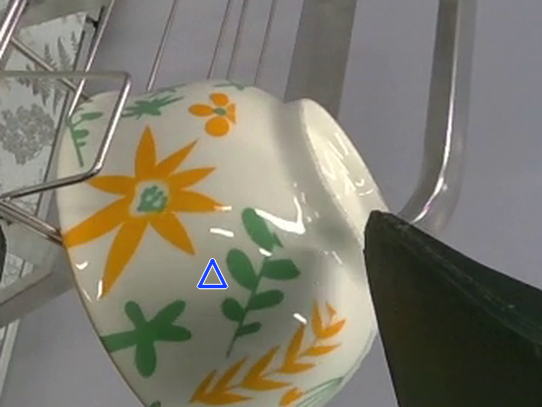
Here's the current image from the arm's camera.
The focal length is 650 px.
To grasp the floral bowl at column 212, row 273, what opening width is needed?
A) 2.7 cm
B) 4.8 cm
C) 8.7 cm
C
